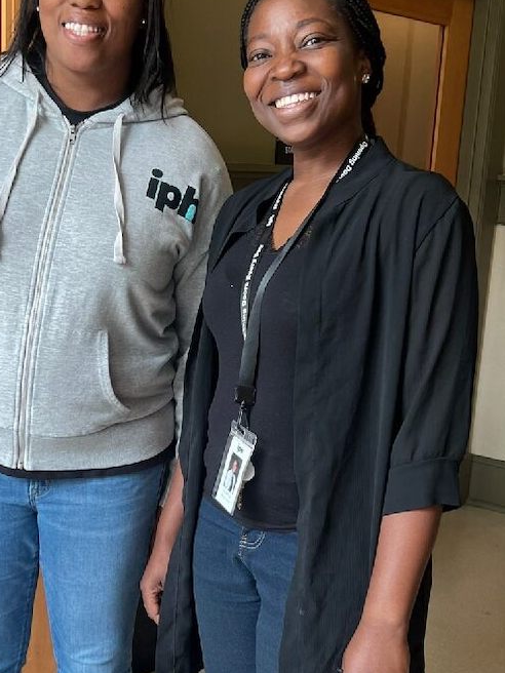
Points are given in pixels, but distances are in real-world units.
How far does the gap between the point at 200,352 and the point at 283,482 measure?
0.24m

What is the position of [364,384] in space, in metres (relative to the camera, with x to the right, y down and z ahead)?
(0.13, 0.06, 1.21)

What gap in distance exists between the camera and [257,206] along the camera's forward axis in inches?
54.9

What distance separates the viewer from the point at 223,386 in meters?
1.35

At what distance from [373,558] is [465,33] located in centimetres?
321

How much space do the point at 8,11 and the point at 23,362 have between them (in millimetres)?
778

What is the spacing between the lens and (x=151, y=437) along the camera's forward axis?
159 cm

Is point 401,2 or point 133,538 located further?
point 401,2

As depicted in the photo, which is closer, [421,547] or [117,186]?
[421,547]

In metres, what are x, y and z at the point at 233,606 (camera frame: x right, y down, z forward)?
(-0.02, 0.36, 1.36)

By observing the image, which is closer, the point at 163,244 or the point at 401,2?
the point at 163,244

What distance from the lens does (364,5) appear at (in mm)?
1287

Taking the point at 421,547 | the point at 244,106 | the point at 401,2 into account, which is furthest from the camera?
the point at 401,2

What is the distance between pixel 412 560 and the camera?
46.7 inches

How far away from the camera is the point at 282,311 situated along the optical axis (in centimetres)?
125

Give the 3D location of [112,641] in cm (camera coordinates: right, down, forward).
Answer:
(-22, 48, 160)

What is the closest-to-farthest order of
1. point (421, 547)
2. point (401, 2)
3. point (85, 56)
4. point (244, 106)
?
1. point (421, 547)
2. point (85, 56)
3. point (244, 106)
4. point (401, 2)

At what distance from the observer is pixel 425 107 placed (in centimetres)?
400

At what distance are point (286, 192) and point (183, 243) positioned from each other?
23 centimetres

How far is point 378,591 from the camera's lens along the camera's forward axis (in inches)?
46.9

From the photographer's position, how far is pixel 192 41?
107 inches

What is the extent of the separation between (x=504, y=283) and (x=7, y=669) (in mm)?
3025

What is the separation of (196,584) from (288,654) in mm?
210
